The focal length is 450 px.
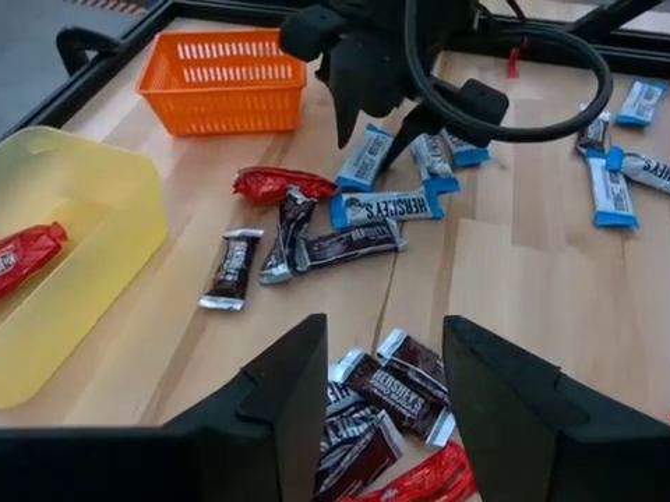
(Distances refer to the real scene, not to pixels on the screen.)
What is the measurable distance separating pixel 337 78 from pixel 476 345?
12.04 inches

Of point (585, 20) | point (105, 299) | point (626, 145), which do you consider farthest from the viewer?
point (585, 20)

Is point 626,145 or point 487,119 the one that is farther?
point 626,145

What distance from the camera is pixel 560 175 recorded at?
0.410m

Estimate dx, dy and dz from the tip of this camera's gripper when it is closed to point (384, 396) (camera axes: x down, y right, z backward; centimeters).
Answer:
(6.7, 1.7, -15.9)

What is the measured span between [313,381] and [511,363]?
0.115 feet

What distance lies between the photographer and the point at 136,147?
442 mm

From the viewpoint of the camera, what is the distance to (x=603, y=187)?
38.8 centimetres

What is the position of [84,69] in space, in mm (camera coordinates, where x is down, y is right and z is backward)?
(-197, -271, -493)

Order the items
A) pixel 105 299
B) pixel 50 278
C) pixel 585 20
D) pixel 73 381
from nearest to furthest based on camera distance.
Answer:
pixel 50 278 → pixel 73 381 → pixel 105 299 → pixel 585 20

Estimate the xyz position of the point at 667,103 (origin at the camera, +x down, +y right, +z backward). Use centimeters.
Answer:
(-16.1, 36.4, -48.1)

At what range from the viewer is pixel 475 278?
339 mm

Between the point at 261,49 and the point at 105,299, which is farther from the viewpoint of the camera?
the point at 261,49

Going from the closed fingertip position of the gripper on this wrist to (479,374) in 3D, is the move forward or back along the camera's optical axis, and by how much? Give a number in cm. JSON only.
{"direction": "back", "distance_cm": 2.7}

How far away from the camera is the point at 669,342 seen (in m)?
0.303

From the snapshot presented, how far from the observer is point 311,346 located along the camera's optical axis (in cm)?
8.5

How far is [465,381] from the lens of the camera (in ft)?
0.294

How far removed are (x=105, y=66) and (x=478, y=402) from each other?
0.558m

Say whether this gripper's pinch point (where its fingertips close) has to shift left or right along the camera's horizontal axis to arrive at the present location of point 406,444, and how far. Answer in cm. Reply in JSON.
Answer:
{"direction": "right", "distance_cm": 3.0}

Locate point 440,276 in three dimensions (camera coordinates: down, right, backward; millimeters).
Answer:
(20, 80, -341)

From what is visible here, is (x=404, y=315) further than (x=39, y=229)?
No

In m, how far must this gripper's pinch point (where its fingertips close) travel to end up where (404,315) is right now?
0.216

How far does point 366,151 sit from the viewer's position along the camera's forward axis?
41.1 centimetres

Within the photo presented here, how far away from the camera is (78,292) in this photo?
0.954 feet

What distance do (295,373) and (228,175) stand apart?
1.194ft

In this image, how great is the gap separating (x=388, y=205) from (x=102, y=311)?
22.9cm

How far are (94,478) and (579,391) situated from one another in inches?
2.55
